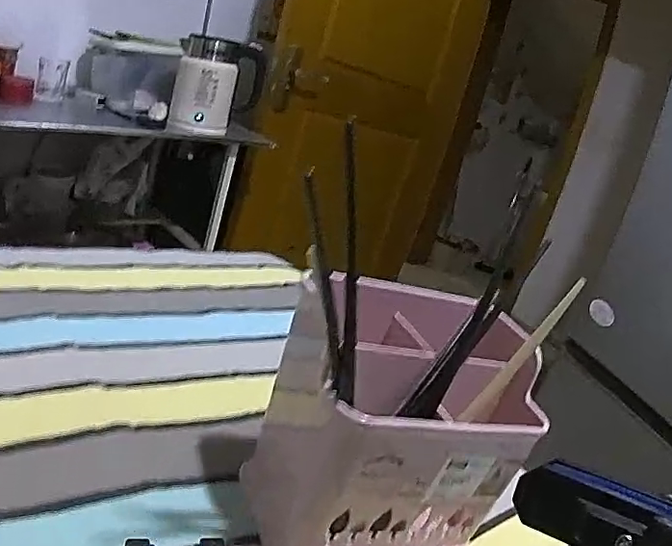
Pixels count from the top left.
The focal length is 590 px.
Input: How much distance lies between the point at column 4, row 302 and the point at column 96, row 517, point to point, in mm? Number only.
Output: 250
Input: How much distance lies between the point at column 664, row 329 and the point at column 275, row 153, point to point, in mm? Number only.
Output: 1086
Input: How much distance lies between the point at column 355, row 478 and the point at column 603, row 70, point to point, in mm? Number only.
Output: 3026
Input: Tell me the distance from the camera to the point at column 96, row 517. In mm, please. Number only.
Output: 279
Input: depth of the point at column 4, row 302
In mm, please. Number only.
Output: 443
Input: How far off is the point at column 664, row 329 from whoever took this picture, in mm? Number only.
Output: 1027
Input: Could you check which is nearer to the camera, the point at column 46, row 429 or the point at column 603, row 70?
Output: point at column 46, row 429
Input: the point at column 355, row 478 further than 600 millimetres from cam
(yes/no)
Output: No
